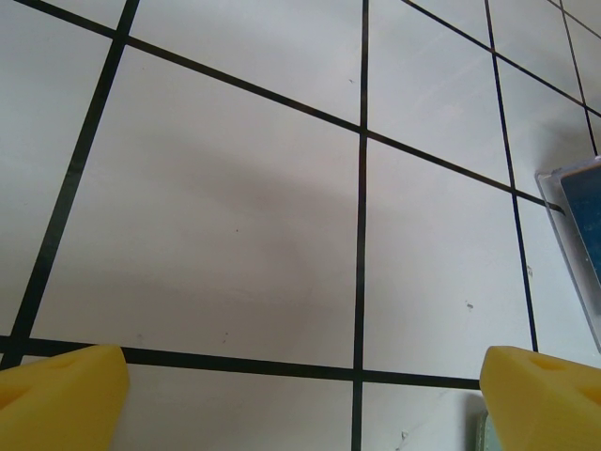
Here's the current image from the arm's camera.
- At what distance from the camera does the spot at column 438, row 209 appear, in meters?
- It's roughly 0.171 m from the lens.
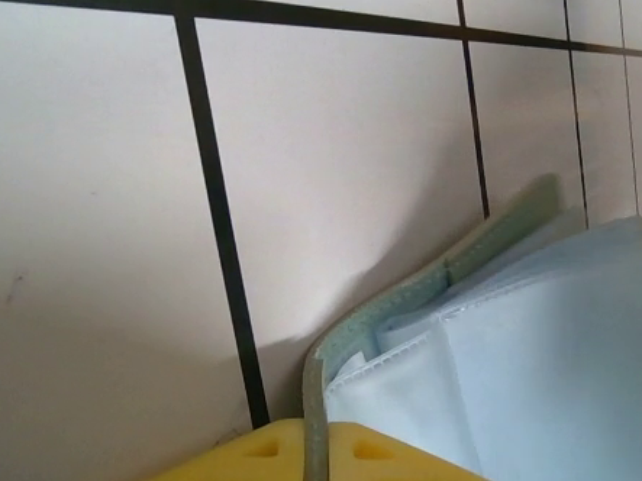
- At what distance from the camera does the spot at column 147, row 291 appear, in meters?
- It's roughly 0.082 m from the lens.
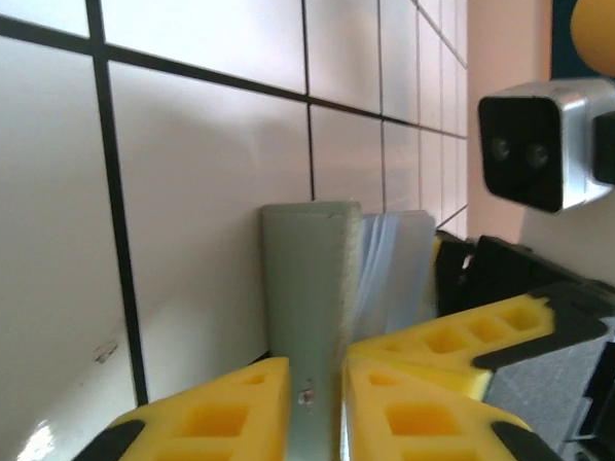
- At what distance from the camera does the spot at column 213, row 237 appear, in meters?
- It's roughly 0.128 m from the lens.
